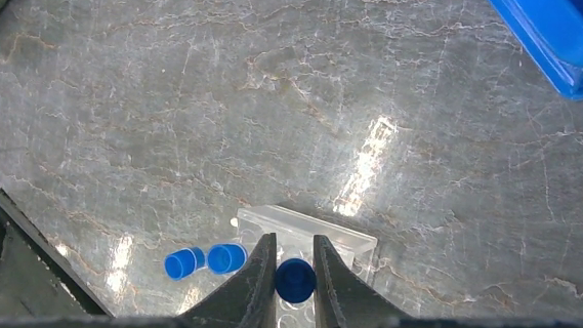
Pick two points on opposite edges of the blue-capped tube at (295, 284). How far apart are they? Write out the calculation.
Actual size ≈ 1.3 cm
Edges: (295, 258), (295, 303)
Size in the image = 303 − 258 = 45 px
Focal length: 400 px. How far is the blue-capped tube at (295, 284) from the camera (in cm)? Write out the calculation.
Distance = focal length × actual size ÷ size in the image = 400 × 1.3 ÷ 45 = 11.6 cm
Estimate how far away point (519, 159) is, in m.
0.189
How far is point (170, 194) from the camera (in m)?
0.314
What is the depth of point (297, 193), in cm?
25.4
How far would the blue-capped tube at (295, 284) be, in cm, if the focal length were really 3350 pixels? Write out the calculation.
Distance = focal length × actual size ÷ size in the image = 3350 × 1.3 ÷ 45 = 96.8 cm
